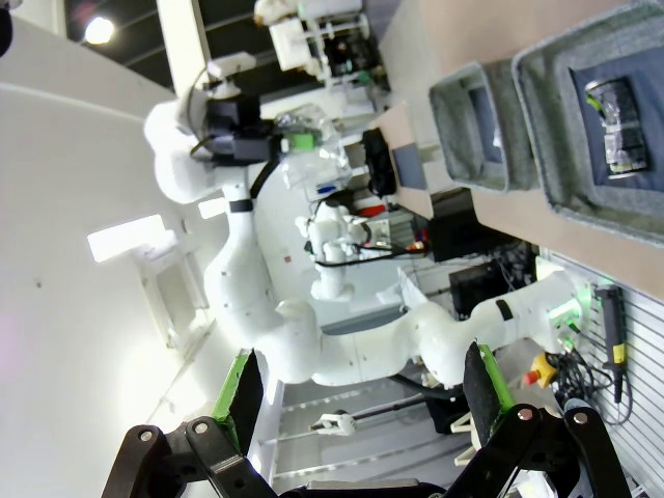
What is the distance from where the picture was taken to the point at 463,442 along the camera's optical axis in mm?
3478

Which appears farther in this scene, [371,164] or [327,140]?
[371,164]

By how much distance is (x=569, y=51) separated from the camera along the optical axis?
0.365 metres

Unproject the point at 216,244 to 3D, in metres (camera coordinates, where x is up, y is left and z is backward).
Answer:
(0.154, 1.286, -4.196)

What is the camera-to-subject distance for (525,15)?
0.438 m

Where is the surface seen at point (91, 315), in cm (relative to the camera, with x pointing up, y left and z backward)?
(-31.9, 131.2, -180.3)

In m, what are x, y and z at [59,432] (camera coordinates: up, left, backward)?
(-0.778, 1.208, -1.266)

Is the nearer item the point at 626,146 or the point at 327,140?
the point at 626,146

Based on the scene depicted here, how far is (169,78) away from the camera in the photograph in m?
5.279

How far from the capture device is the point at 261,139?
465mm

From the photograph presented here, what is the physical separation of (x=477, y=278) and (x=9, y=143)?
313.1 centimetres

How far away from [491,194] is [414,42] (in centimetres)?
310.4

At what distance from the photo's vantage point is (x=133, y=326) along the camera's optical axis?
2185 millimetres

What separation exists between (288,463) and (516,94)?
407.0 cm

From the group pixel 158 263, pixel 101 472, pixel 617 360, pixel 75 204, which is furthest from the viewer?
pixel 158 263

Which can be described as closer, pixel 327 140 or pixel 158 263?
pixel 327 140

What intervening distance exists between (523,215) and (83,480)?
1980 millimetres

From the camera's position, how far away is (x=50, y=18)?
12.307 ft

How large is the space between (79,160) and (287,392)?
3.723 meters

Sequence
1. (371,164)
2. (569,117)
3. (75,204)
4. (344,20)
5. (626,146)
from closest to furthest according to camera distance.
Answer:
1. (626,146)
2. (569,117)
3. (75,204)
4. (371,164)
5. (344,20)

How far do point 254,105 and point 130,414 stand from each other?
79.21 inches

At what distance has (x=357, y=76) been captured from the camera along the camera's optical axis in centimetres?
454.4

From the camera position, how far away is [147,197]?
112.64 inches
